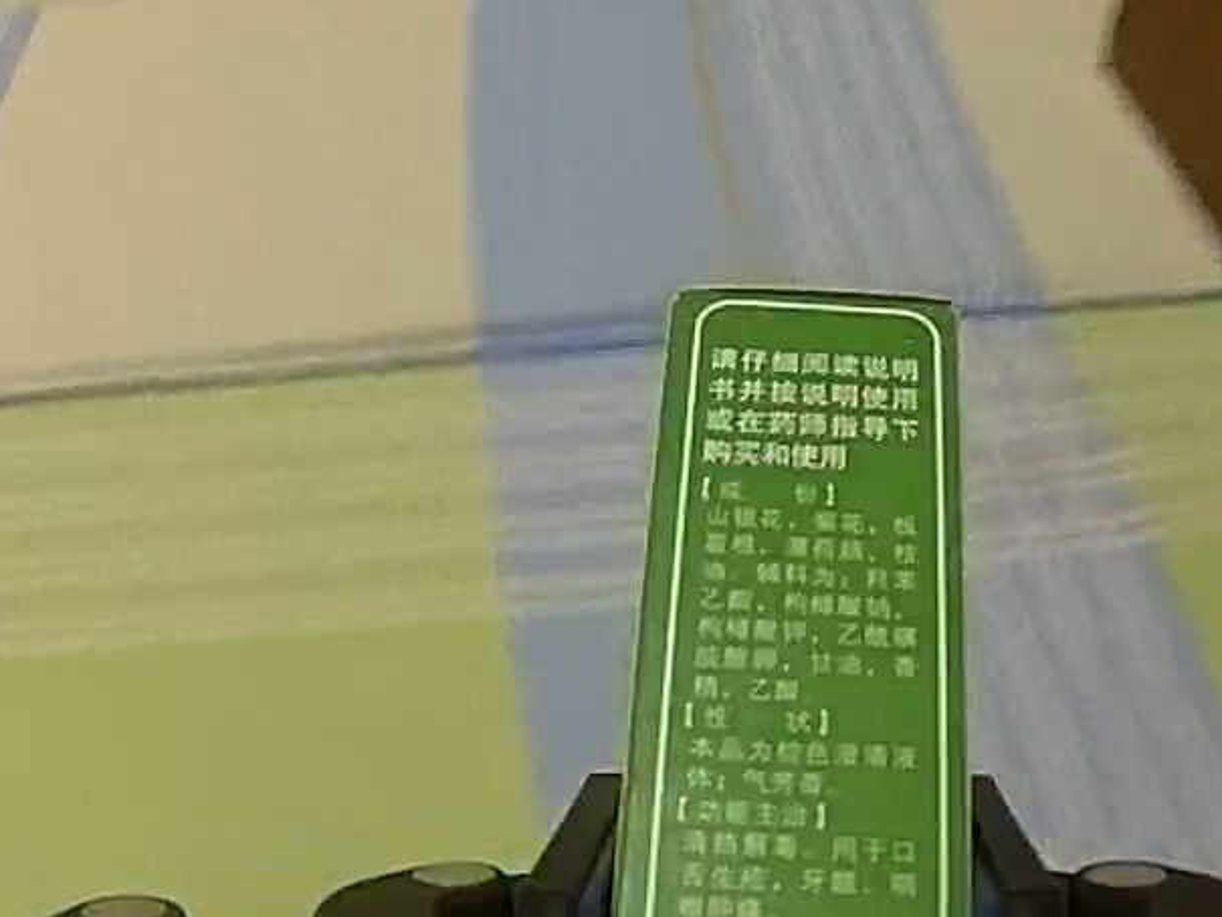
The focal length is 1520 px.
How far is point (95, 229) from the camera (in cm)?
36.0
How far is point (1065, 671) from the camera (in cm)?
30.7
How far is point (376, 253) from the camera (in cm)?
36.4
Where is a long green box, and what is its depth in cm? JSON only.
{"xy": [798, 784], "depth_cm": 12.1}
